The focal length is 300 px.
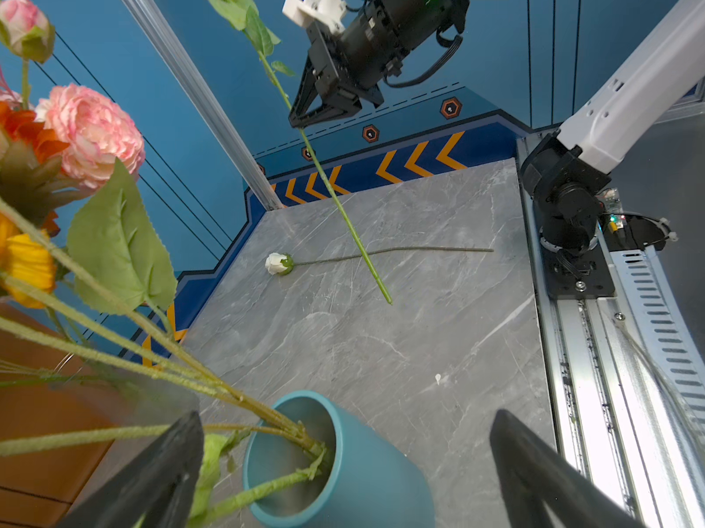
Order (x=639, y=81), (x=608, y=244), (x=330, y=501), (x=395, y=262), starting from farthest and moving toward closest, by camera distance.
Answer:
(x=395, y=262) > (x=608, y=244) > (x=639, y=81) > (x=330, y=501)

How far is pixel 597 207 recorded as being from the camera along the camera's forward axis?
1.214 feet

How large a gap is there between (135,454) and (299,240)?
19.89 inches

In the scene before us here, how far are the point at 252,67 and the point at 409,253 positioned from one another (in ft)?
1.911

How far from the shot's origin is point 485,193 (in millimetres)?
595

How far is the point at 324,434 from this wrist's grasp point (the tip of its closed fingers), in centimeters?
15.2

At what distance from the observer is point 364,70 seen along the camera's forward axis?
29.7 centimetres

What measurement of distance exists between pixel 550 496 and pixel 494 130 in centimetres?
73.4

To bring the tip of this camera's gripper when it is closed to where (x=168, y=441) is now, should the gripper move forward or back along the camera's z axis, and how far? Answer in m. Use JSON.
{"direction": "back", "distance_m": 0.017}

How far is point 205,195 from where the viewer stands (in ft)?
2.652

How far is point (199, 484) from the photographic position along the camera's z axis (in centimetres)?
13.7

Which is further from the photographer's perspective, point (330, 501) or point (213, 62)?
point (213, 62)

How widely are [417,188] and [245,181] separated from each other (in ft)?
1.821

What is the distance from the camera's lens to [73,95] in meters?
0.209

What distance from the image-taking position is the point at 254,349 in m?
0.568

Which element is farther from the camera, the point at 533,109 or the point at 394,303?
the point at 533,109

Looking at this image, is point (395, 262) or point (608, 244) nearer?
point (608, 244)

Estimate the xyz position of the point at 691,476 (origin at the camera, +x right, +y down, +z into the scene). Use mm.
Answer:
(290, 170, 263)

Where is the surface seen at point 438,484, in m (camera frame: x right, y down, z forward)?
(0.092, 0.222, 0.325)

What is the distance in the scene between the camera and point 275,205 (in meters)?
0.999

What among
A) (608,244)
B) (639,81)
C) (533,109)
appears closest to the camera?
(639,81)

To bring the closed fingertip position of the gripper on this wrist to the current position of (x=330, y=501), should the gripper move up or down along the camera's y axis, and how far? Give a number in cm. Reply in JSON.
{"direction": "down", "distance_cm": 7.3}

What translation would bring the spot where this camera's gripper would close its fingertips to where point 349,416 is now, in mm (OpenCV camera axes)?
(0, 46, 106)

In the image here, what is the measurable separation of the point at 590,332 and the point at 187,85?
0.972 meters

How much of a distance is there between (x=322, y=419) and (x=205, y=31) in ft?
2.790

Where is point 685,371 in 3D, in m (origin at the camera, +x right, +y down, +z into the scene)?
(0.336, 0.101, 0.308)

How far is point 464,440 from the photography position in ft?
1.121
